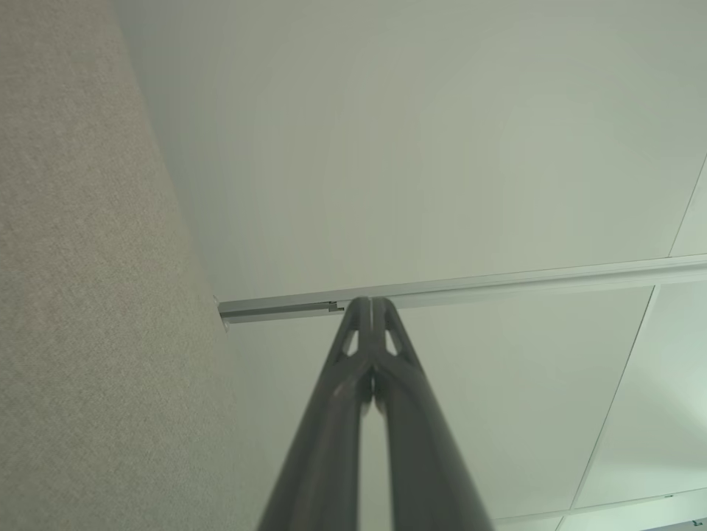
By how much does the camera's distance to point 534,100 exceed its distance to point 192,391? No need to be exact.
Looks like 148 millimetres.

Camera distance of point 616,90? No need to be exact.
It's 488 millimetres away.

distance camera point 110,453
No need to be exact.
Approximately 225 millimetres.

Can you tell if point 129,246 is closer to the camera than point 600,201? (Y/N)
Y

